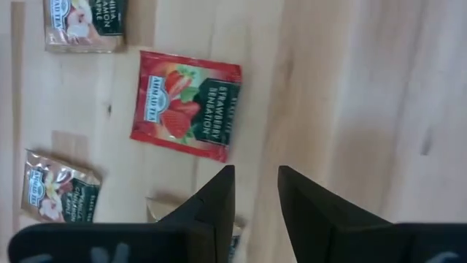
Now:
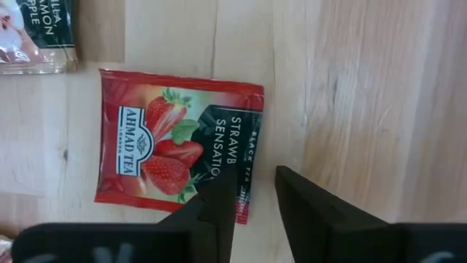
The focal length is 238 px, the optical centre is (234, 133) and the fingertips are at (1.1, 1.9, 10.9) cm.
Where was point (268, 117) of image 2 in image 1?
[244, 88]
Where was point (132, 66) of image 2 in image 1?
[159, 49]
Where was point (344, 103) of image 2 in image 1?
[295, 79]
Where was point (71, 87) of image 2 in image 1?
[117, 62]
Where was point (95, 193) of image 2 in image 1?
[130, 132]
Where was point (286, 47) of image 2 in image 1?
[258, 41]
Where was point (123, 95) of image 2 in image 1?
[153, 68]
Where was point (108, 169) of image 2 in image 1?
[139, 117]
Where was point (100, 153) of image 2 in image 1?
[135, 105]
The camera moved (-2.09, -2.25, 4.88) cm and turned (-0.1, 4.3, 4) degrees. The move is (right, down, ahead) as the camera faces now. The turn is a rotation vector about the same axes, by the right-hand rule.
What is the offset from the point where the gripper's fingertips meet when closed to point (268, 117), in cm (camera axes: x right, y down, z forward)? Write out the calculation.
Same point in image 1: (244, 88)
Lens distortion: small
Without the rotation = (244, 88) rotated by (0.1, -4.3, -4) degrees = (223, 88)
Disparity in x = 223 − 268 = -45 px
Pixels from centre = 223 − 234 = -11 px
Depth = (focal length × move right − pixels from centre × move ahead) / disparity = (238 × (-2.09) − (-11) × 4.88) / (-45) = (-497.42 − (-53.68)) / (-45) = -443.74 / (-45) = 9.9 cm
Right of the camera = (x − centre x) × depth / focal length = (268 − 234) × 9.9 / 238 = 1.4 cm
Down from the camera = (y − centre y) × depth / focal length = (117 − 133) × 9.9 / 238 = -0.7 cm
Offset = (right, down, depth) − fingertips = (1.4, -0.7, 9.9) − (1.1, 1.9, 10.9) = (0.3, -2.6, -1.0) cm
If I closed now, would that point be between the fingertips? no
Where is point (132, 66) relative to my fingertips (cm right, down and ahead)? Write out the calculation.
Same point in image 1: (159, 49)
Lens distortion: small
Without the rotation = (159, 49) rotated by (0.1, -4.3, -4) degrees = (133, 52)
Disparity in y = 52 − 66 = -14 px
Pixels from centre = 52 − 133 = -81 px
Depth = (focal length × move down − pixels from centre × move ahead) / disparity = (238 × (-2.25) − (-81) × 4.88) / (-14) = (-535.5 − (-395.28)) / (-14) = -140.22 / (-14) = 10.0 cm
Right of the camera = (x − centre x) × depth / focal length = (132 − 234) × 10.0 / 238 = -4.3 cm
Down from the camera = (y − centre y) × depth / focal length = (66 − 133) × 10.0 / 238 = -2.8 cm
Offset = (right, down, depth) − fingertips = (-4.3, -2.8, 10.0) − (1.1, 1.9, 10.9) = (-5.4, -4.7, -0.9) cm
If I closed now, would that point be between the fingertips? no
